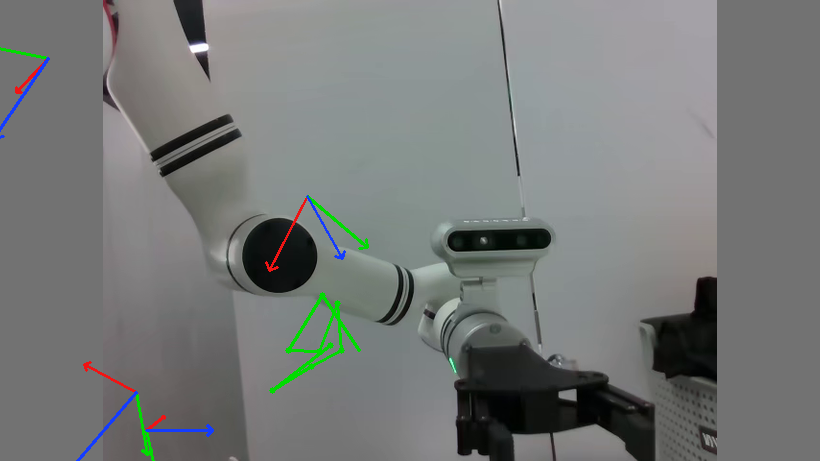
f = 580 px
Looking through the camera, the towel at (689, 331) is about 52.8 cm away.
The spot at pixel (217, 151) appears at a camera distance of 47.0 cm.
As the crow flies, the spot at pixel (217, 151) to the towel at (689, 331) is 43.8 cm.
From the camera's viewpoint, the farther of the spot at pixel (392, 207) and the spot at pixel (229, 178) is the spot at pixel (392, 207).
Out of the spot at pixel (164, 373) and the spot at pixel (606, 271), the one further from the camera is the spot at pixel (164, 373).
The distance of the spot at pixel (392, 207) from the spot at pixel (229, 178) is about 30.9 cm.
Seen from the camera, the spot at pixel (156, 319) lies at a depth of 217.4 cm.
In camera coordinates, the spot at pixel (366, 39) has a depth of 77.2 cm.
